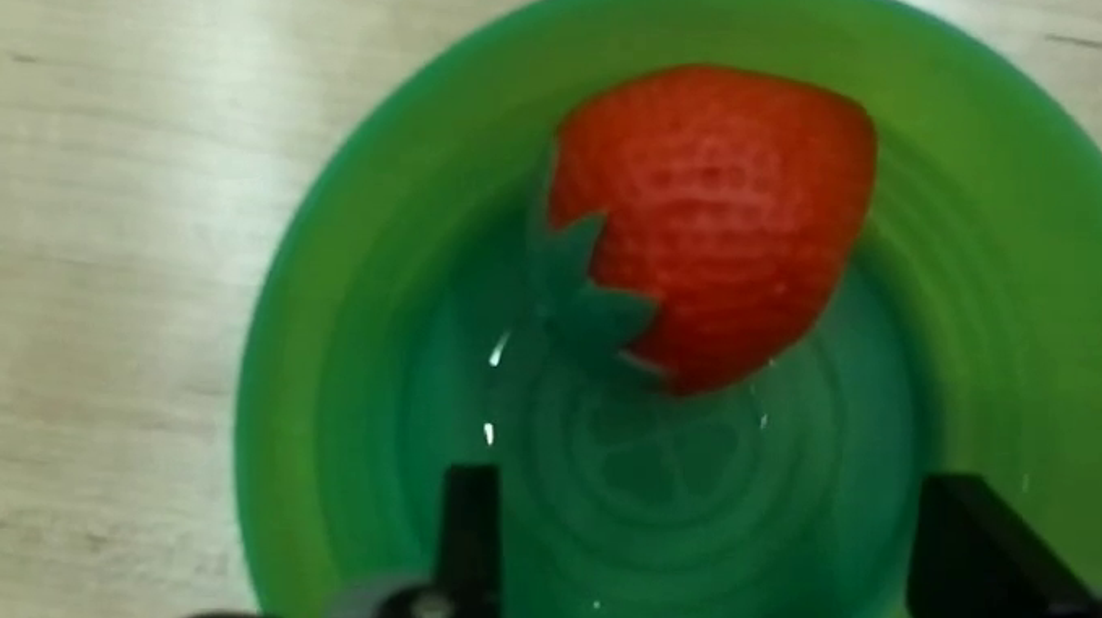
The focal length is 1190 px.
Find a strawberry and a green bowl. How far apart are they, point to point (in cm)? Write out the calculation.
Strawberry: pixel (716, 159), depth ~ 14.6 cm
Green bowl: pixel (708, 513), depth ~ 19.3 cm
Offset in the image plane ~ 4.8 cm
Depth offset = 19.3 - 14.6 = 4.7 cm
Distance = sqrt(offset in the image plane**2 + depth offset**2) = sqrt(4.8**2 + 4.7**2) = 6.7 cm
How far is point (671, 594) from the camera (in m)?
0.19
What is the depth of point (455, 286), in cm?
17.6
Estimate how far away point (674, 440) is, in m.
0.19
